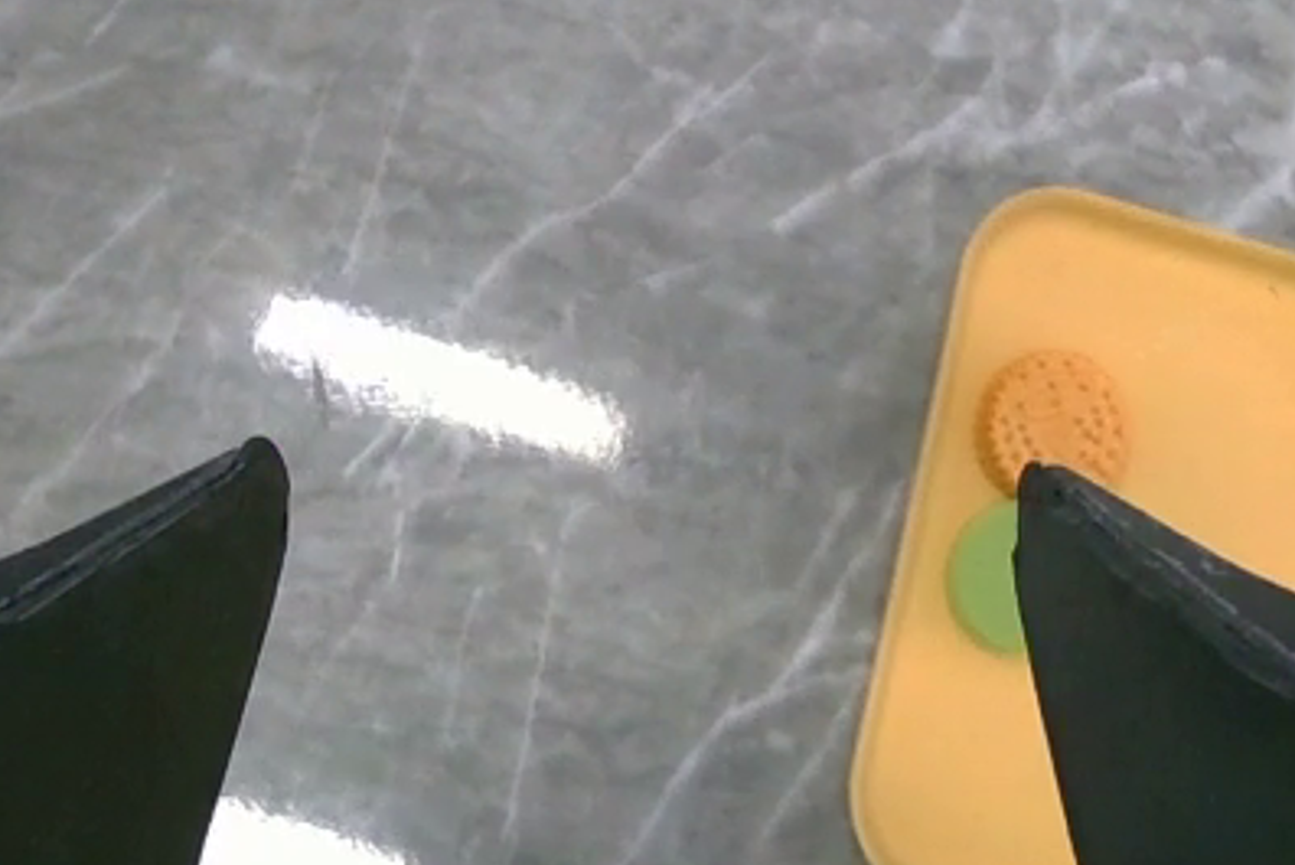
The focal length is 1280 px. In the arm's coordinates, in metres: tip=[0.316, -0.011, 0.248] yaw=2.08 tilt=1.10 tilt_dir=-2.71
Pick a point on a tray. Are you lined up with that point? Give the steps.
Tray: pixel (1228, 334)
Where the gripper would land if it went straight down: (559, 560)
Offset right in the picture ~ 0.212 m
Offset up in the picture ~ 0.075 m
Picture right, in the arm's axes = (cos(yaw), sin(yaw)) = (cos(2.08), sin(2.08)) = (-0.487, 0.873)
Picture up, in the arm's axes = (-sin(yaw), cos(yaw)) = (-0.873, -0.487)
Move = offset right * picture right + offset up * picture up = 0.212 * (-0.487, 0.873) + 0.075 * (-0.873, -0.487) = (-0.169, 0.149) m
New position = tip + move = (0.316, -0.011) + (-0.169, 0.149) = (0.147, 0.138) m
Distance to move = sqrt((-0.169)**2 + 0.149**2) = 0.225 m
Lined up (within 0.02 m)? 0.225 >= 0.02, so no
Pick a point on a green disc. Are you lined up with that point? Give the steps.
Green disc: pixel (980, 563)
Where the gripper would land if it went straight down: (559, 560)
Offset right in the picture ~ 0.125 m
Offset up in the picture ~ 0.001 m
Picture right, in the arm's axes = (cos(yaw), sin(yaw)) = (cos(2.08), sin(2.08)) = (-0.487, 0.873)
Picture up, in the arm's axes = (-sin(yaw), cos(yaw)) = (-0.873, -0.487)
Move = offset right * picture right + offset up * picture up = 0.125 * (-0.487, 0.873) + 0.001 * (-0.873, -0.487) = (-0.062, 0.109) m
New position = tip + move = (0.316, -0.011) + (-0.062, 0.109) = (0.254, 0.098) m
Distance to move = sqrt((-0.062)**2 + 0.109**2) = 0.125 m
Lined up (within 0.02 m)? 0.125 >= 0.02, so no
